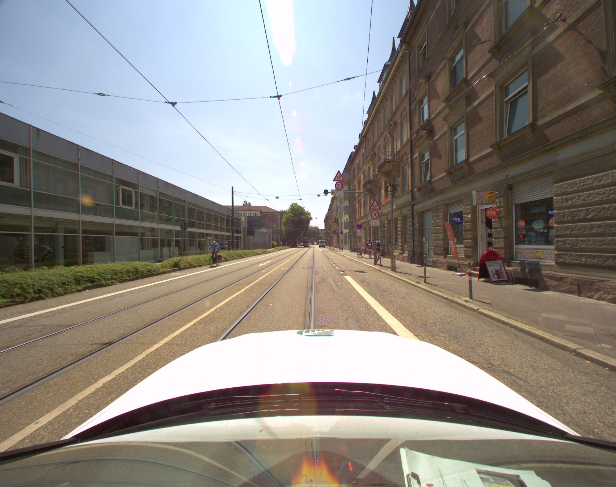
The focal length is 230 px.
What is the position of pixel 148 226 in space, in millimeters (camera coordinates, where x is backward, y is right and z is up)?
(-18314, -13029, 1249)

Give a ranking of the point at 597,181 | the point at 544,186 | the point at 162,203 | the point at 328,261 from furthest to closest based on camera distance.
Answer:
1. the point at 162,203
2. the point at 328,261
3. the point at 544,186
4. the point at 597,181

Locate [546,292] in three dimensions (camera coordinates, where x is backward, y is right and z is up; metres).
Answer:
(-6.30, 6.39, -1.35)

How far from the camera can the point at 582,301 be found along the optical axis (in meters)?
5.29

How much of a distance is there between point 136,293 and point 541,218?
44.2 feet

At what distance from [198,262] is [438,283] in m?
15.1

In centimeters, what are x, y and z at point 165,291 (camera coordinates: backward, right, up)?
(-757, -482, -160)

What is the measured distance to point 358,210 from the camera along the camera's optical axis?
112 ft

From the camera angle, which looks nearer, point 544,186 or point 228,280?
point 544,186

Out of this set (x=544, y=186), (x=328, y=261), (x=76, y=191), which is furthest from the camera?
(x=328, y=261)

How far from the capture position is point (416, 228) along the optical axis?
14.9m

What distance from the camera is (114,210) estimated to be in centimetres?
1537

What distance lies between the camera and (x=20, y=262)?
1488cm

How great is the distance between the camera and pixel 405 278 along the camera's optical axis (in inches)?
384

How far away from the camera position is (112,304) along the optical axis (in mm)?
5973

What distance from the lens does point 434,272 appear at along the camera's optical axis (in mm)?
11160

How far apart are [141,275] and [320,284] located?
8.61 metres

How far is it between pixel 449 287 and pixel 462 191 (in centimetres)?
518

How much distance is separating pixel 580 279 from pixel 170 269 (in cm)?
1731

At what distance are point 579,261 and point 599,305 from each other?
1.25 meters

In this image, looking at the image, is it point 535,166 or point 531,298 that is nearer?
point 531,298

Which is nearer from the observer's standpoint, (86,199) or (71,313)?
(71,313)

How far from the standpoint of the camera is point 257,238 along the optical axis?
5486 centimetres
